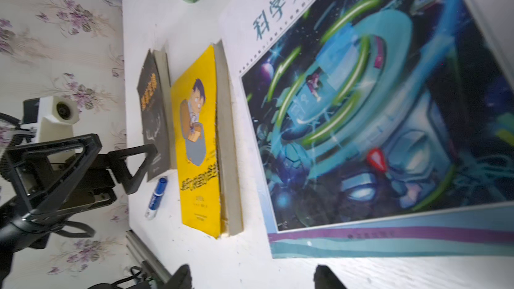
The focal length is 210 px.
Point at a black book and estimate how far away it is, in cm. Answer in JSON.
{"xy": [153, 115], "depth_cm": 41.4}
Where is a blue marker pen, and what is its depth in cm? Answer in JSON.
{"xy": [158, 194], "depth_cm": 41.9}
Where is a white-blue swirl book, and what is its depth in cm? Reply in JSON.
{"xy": [383, 112], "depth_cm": 12.8}
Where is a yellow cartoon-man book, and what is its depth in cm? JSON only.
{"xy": [199, 141], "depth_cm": 27.7}
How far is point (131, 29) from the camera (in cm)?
57.2
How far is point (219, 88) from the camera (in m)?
0.243
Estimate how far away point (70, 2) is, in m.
0.605
